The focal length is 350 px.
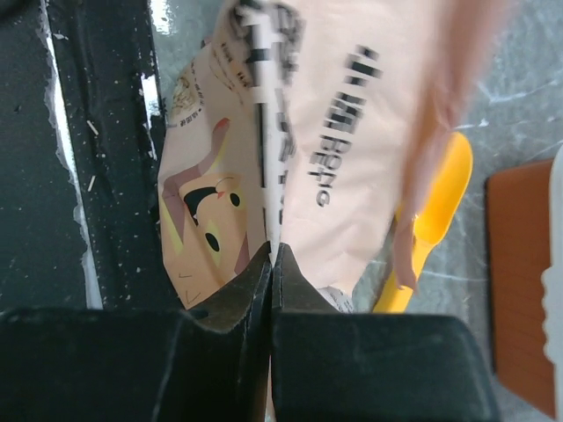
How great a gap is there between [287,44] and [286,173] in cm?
4.5

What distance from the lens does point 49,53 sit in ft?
0.702

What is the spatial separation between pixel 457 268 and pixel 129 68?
432mm

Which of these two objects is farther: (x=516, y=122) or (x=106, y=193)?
(x=516, y=122)

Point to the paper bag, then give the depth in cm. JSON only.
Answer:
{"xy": [352, 158], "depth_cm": 15.3}

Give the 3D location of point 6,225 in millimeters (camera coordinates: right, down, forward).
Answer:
(-170, 10, 207)

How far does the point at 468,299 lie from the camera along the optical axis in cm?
46.6

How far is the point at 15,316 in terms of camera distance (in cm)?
3.4

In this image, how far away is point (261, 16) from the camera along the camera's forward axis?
0.342 ft

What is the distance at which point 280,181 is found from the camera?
119 mm

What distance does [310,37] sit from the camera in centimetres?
12.6

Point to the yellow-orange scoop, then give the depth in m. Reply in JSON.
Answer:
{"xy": [440, 221], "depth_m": 0.368}

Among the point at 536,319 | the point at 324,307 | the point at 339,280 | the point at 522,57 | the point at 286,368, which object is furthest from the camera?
the point at 522,57

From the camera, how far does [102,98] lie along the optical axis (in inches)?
9.15

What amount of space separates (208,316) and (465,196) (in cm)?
45.5

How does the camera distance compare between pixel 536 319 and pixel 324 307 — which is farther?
pixel 536 319

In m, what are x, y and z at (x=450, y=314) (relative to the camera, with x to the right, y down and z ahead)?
(0.212, 0.137, 0.447)

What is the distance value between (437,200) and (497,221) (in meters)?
0.151

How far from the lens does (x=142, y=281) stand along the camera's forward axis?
0.824ft
